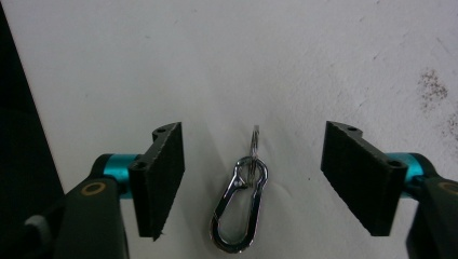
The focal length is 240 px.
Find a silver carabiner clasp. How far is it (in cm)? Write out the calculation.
Pixel: (231, 247)
Edges: (222, 198), (260, 206)
Apparent span = √((260 − 222)² + (206 − 198)²) = 39 px
Real span ≈ 2.0 cm
Depth = focal length × real span ÷ apparent span = 240 × 2.0 ÷ 39 = 12.3 cm
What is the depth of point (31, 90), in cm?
14.2
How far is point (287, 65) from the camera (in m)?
0.143
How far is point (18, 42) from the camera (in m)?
0.151
